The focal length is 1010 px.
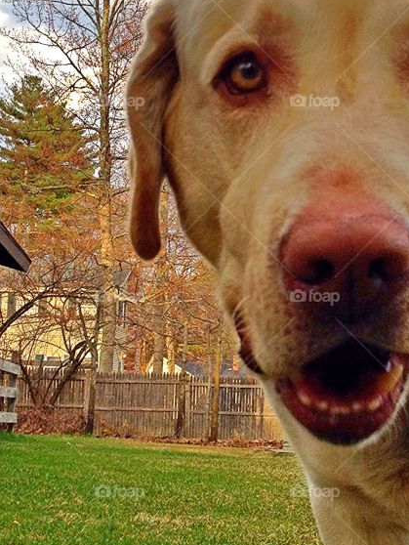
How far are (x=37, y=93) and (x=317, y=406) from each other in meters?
23.2

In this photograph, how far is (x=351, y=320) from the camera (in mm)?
1824

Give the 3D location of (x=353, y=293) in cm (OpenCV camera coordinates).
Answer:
(26, 4, 178)

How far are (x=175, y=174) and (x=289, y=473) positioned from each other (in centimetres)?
1074

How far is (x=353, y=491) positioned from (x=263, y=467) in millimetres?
11700

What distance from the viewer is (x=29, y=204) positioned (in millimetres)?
25672

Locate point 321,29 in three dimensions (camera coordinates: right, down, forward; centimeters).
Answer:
(26, -54, 223)

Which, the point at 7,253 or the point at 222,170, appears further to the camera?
the point at 7,253

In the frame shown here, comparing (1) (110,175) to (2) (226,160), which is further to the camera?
(1) (110,175)

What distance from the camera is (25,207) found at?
83.9ft

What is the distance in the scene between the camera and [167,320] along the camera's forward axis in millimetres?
26183

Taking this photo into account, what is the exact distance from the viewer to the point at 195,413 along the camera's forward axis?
25.9 m

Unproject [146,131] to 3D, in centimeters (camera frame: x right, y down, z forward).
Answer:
(-15, -38, 274)

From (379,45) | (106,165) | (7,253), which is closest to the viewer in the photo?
(379,45)

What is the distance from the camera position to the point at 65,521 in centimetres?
721

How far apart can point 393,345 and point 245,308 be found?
0.34 m

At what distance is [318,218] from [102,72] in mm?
22354

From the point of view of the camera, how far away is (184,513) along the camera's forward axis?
308 inches

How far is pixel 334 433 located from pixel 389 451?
402 millimetres

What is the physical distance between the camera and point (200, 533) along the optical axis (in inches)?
262

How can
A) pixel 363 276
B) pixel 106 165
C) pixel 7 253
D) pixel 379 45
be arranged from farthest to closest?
pixel 106 165
pixel 7 253
pixel 379 45
pixel 363 276

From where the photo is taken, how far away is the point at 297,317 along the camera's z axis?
1861mm
